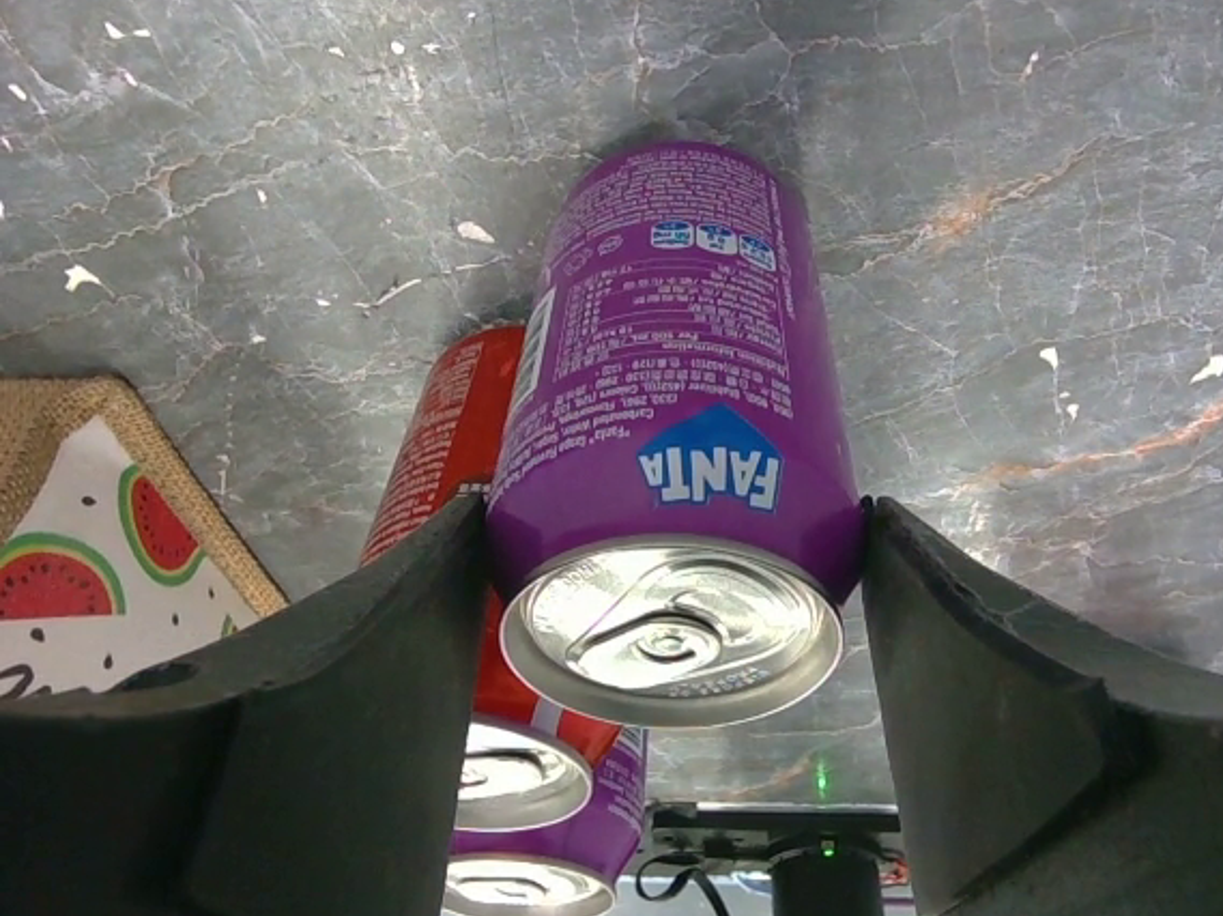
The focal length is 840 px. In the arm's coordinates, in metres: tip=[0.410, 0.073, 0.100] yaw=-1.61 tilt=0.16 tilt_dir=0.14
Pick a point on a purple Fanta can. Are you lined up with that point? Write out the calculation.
Purple Fanta can: pixel (675, 523)
Where the gripper would land: (677, 525)
Gap right in the image ~ 0.000 m
Gap up in the image ~ 0.026 m
Image right, in the arm's axes = (cos(yaw), sin(yaw)) = (cos(-1.61), sin(-1.61)) = (-0.039, -0.999)
Image up, in the arm's axes = (-sin(yaw), cos(yaw)) = (0.999, -0.039)
Move = gap right * image right + gap up * image up = 0.000 * (-0.039, -0.999) + 0.026 * (0.999, -0.039) = (0.026, -0.001) m
Target = tip + move = (0.410, 0.073) + (0.026, -0.001) = (0.436, 0.072) m
Length of the move = sqrt(0.026**2 + (-0.001)**2) = 0.026 m
Lined up (within 0.02 m)? 0.026 >= 0.02, so no
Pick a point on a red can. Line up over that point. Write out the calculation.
Red can: pixel (531, 755)
Where the gripper would land: (677, 525)
Gap right in the image ~ -0.027 m
Gap up in the image ~ -0.040 m
Image right, in the arm's axes = (cos(yaw), sin(yaw)) = (cos(-1.61), sin(-1.61)) = (-0.039, -0.999)
Image up, in the arm's axes = (-sin(yaw), cos(yaw)) = (0.999, -0.039)
Move = gap right * image right + gap up * image up = -0.027 * (-0.039, -0.999) + (-0.040) * (0.999, -0.039) = (-0.039, 0.029) m
Target = tip + move = (0.410, 0.073) + (-0.039, 0.029) = (0.371, 0.102) m
Length of the move = sqrt((-0.039)**2 + 0.029**2) = 0.049 m
Lined up already (within 0.02 m)? 0.049 >= 0.02, so no
